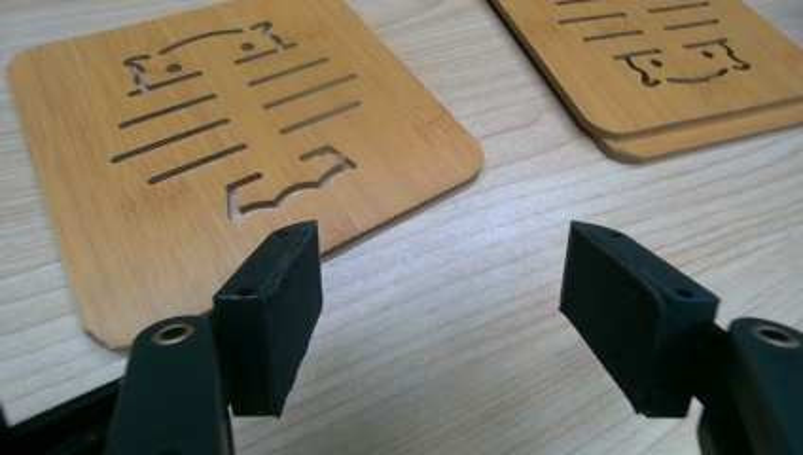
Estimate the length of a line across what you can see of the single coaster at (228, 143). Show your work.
True span: about 14.4 cm
Opposite edges: (49, 208), (429, 91)
Span in the image = sqrt((429 - 49)^2 + (208 - 91)^2) = 398 px
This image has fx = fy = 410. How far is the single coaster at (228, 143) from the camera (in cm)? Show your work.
Depth = focal length * true span / span in the image = 410 * 14.4 / 398 = 14.8 cm
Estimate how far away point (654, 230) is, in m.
0.151
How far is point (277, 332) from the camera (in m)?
0.072
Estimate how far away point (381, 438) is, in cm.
10.9
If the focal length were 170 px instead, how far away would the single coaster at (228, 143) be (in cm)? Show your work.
Depth = focal length * true span / span in the image = 170 * 14.4 / 398 = 6.2 cm
